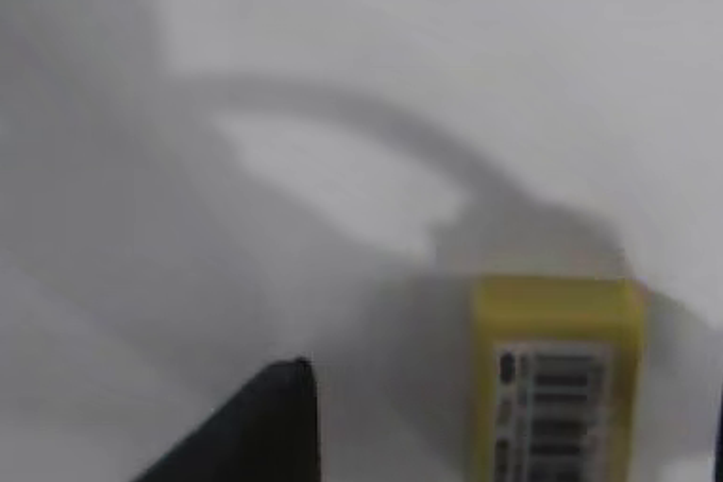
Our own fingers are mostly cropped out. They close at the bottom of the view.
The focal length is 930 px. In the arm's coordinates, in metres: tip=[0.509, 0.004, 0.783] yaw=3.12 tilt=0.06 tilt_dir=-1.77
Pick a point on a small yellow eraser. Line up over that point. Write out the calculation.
Small yellow eraser: at (552, 411)
Going straight down, the gripper lands at: (517, 454)
Gap right in the image ≈ 0.005 m
Gap up in the image ≈ 0.006 m
Image right, in the arm's axes = (cos(yaw), sin(yaw)) = (cos(3.12), sin(3.12)) = (-1.000, 0.022)
Image up, in the arm's axes = (-sin(yaw), cos(yaw)) = (-0.022, -1.000)
Move = gap right * image right + gap up * image up = 0.005 * (-1.000, 0.022) + 0.006 * (-0.022, -1.000) = (-0.005, -0.006) m
Goal = tip + move = (0.509, 0.004) + (-0.005, -0.006) = (0.504, -0.002) m
Distance to move = sqrt((-0.005)^2 + (-0.006)^2) = 0.008 m
Lined up before moving (within 0.02 m)? 0.008 < 0.02, so yes
